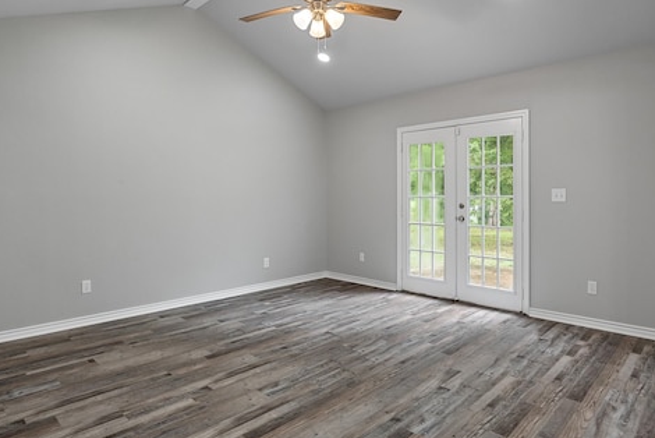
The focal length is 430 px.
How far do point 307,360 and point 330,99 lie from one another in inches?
149

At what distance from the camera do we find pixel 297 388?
2856 mm

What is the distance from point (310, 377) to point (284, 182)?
3.24 meters

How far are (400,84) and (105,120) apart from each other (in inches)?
128

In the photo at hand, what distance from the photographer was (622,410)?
8.13 ft

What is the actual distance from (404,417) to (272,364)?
114 cm

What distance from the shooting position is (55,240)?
4.04 meters

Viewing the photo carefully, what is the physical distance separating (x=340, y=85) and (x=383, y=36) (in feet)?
4.01

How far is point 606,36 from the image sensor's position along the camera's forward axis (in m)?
3.60

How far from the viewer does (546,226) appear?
167 inches

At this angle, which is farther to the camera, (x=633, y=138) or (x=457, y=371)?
(x=633, y=138)

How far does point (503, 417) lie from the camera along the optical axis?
2440mm

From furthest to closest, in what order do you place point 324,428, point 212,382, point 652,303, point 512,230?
point 512,230
point 652,303
point 212,382
point 324,428

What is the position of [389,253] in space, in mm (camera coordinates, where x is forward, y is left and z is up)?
(5655, -814, -436)

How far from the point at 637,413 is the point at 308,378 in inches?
76.8

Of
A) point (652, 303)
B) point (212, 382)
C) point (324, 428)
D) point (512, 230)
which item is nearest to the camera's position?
point (324, 428)

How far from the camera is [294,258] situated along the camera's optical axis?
19.6 feet

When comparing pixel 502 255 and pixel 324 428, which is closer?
pixel 324 428

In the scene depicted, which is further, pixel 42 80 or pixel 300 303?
pixel 300 303

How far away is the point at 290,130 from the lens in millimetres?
5846

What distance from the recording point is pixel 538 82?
165 inches

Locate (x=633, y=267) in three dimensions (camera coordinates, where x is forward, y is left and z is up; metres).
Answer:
(3.74, -2.68, -0.42)

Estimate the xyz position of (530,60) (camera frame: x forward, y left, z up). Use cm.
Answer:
(412, -200, 156)
